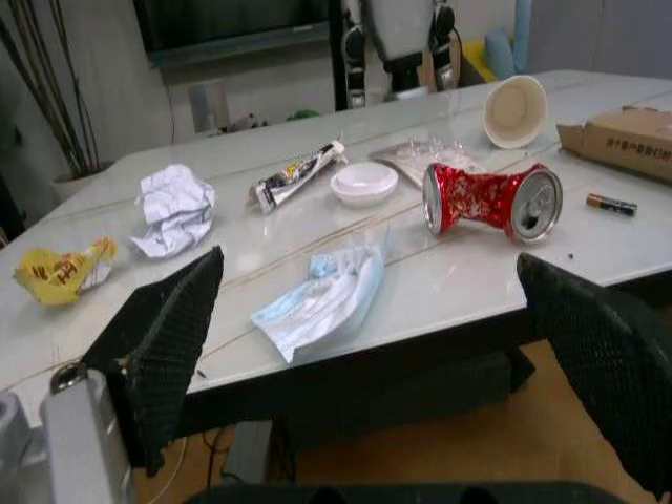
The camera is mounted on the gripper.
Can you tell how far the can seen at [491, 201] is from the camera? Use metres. 0.351
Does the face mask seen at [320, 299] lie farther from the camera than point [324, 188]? No
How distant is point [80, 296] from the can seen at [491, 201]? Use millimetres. 454
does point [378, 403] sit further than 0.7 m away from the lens Yes
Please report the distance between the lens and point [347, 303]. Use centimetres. 27.4
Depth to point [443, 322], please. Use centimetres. 27.0
